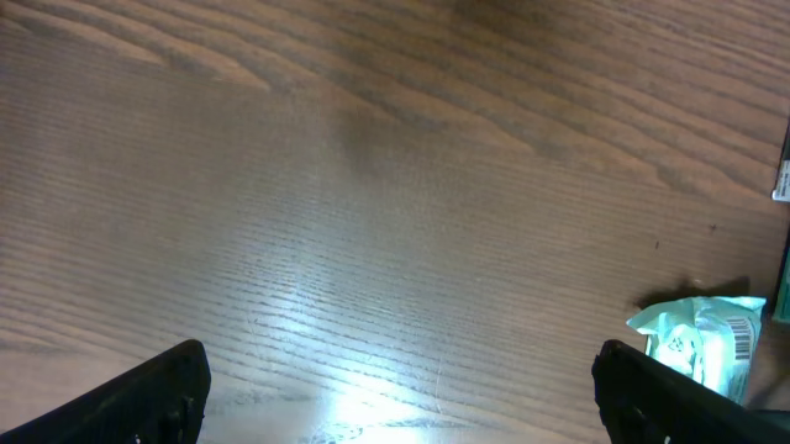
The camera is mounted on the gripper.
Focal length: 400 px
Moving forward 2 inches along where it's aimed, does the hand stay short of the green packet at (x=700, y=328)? yes
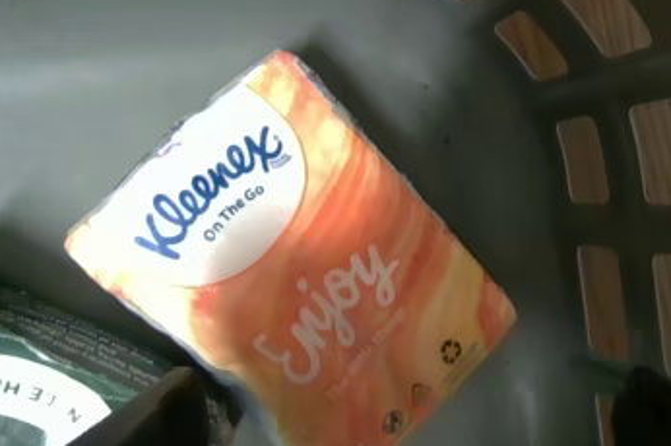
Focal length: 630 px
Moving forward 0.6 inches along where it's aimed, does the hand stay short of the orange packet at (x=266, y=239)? yes
